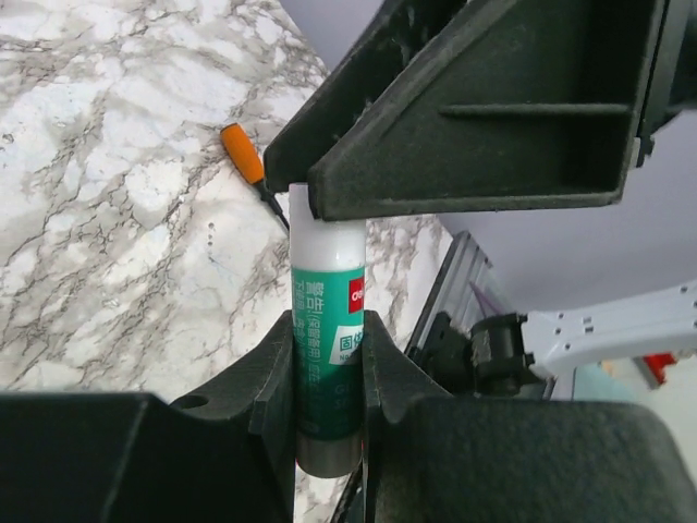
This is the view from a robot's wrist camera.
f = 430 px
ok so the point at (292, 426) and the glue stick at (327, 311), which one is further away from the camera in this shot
The glue stick at (327, 311).
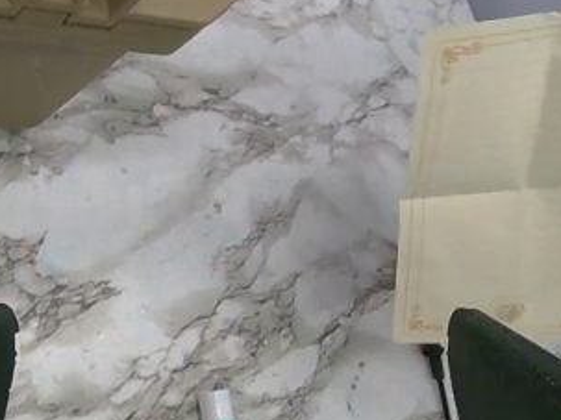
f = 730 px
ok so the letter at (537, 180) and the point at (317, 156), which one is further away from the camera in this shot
The point at (317, 156).
